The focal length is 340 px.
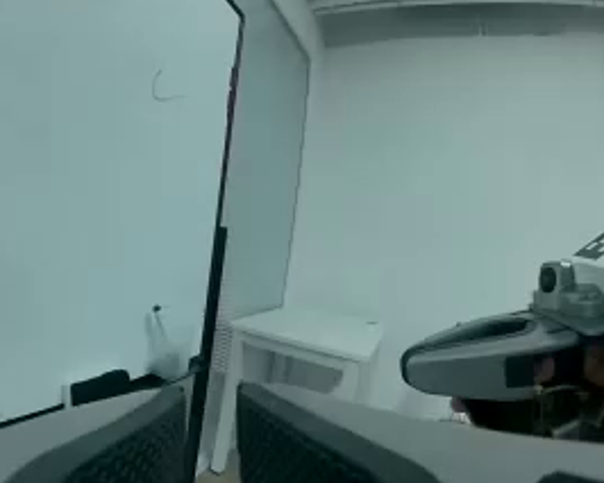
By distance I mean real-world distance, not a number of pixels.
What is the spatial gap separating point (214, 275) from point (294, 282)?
1.728 meters

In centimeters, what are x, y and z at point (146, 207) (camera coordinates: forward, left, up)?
(57.1, 27.7, 6.2)

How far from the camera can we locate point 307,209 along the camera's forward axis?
2.539 m

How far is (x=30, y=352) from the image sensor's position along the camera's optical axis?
0.359 meters

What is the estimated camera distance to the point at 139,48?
501 mm

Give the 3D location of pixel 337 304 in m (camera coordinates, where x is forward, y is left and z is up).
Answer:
(2.456, -0.253, -0.445)

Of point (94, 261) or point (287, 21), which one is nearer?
point (94, 261)

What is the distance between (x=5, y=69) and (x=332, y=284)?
91.26 inches

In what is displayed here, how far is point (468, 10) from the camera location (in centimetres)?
233.1

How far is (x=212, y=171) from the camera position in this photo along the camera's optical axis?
30.83 inches

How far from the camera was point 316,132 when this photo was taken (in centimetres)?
255.2

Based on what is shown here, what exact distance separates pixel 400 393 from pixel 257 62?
2.281m

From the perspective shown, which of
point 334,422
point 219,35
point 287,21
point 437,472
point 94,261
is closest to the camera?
point 437,472

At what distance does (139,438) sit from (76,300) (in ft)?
1.529

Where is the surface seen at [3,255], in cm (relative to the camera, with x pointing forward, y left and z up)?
(31.3, 35.7, -2.1)

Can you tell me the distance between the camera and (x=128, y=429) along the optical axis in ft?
0.233

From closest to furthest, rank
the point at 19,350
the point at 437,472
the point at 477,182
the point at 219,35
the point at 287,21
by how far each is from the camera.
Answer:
1. the point at 437,472
2. the point at 19,350
3. the point at 219,35
4. the point at 287,21
5. the point at 477,182

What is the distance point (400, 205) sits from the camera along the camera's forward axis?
2408mm

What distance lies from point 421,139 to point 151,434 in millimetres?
2596

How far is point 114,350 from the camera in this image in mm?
522

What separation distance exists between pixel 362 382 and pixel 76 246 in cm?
135.9

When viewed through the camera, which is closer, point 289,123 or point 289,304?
point 289,123

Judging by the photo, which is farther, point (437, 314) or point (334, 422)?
point (437, 314)
